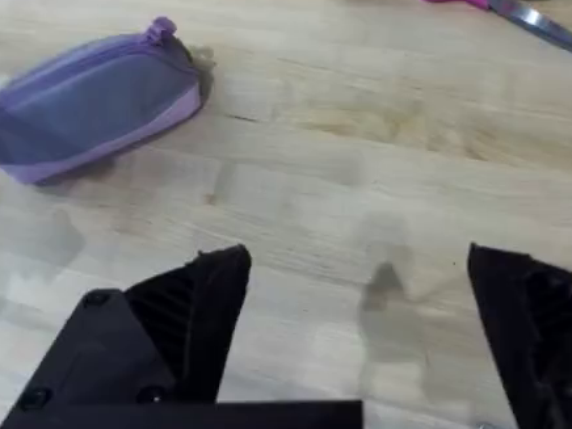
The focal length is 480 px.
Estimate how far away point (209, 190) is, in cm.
46.7
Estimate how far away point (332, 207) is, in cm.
44.3
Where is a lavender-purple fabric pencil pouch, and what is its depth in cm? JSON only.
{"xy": [116, 91], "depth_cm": 41.7}
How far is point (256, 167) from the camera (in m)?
0.462
